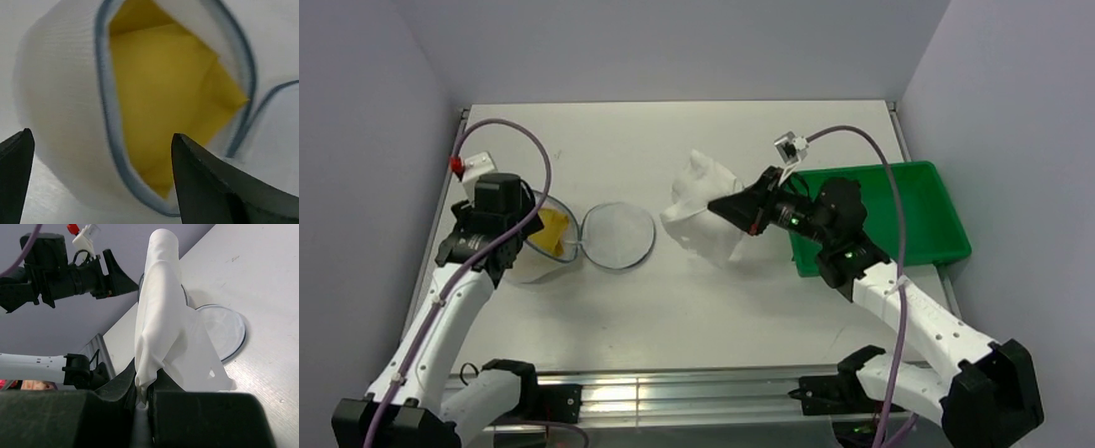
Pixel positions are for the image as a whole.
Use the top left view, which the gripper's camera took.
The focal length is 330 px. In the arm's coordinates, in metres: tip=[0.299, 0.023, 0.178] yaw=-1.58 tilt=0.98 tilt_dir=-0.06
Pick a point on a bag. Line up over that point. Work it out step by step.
Bag: at (171, 81)
Spot straight below the gripper: (99, 137)
Error right in the picture ≈ 0.054 m
Error up in the picture ≈ 0.041 m
Picture right, in the arm's axes = (cos(yaw), sin(yaw)) = (cos(-1.58), sin(-1.58)) = (-0.009, -1.000)
Picture up, in the arm's axes = (-sin(yaw), cos(yaw)) = (1.000, -0.009)
Move = error right × picture right + error up × picture up = 0.054 × (-0.009, -1.000) + 0.041 × (1.000, -0.009) = (0.041, -0.054) m
Target = tip + move = (0.299, 0.023) + (0.041, -0.054) = (0.340, -0.031) m
Distance to move = √(0.041² + (-0.054)²) = 0.068 m
Lined up to begin with (within 0.02 m)? 0.068 ≥ 0.02, so no
